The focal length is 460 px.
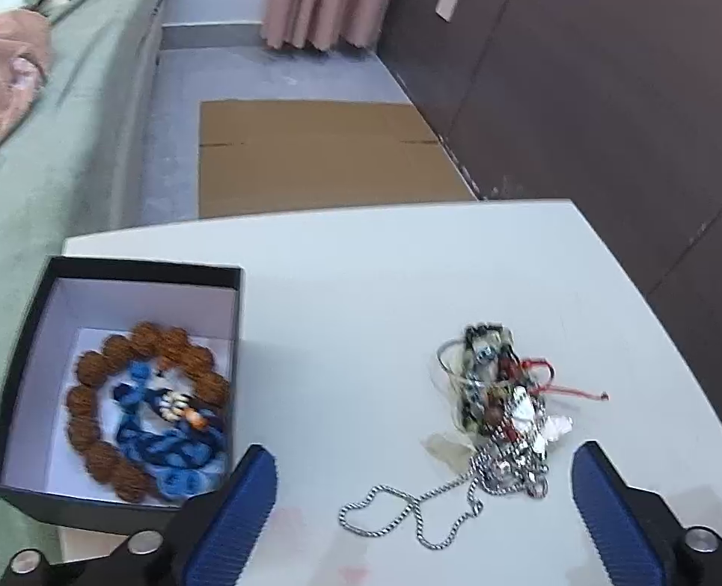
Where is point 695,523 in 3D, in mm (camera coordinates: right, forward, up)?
(224, 222, -156)

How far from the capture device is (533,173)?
965 millimetres

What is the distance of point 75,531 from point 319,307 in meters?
0.193

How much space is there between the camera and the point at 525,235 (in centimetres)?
37.5

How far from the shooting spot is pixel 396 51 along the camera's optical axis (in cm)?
151.7

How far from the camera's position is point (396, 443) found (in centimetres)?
23.7

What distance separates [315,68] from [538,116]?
2.974 feet

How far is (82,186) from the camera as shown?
1.195 ft

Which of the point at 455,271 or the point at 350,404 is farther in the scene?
the point at 455,271

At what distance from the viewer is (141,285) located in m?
0.215

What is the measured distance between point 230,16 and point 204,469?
174.6 centimetres

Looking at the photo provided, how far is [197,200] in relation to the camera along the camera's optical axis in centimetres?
97.6

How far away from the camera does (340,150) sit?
1195 mm

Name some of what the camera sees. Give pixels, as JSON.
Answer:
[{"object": "silver chain", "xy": [414, 512]}, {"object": "brown bead bracelet", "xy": [145, 411]}]

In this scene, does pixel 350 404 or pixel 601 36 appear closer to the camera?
pixel 350 404

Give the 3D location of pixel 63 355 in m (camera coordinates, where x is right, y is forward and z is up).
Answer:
(-0.163, 0.211, -0.030)

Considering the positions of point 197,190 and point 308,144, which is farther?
point 308,144

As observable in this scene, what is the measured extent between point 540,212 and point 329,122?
1001mm
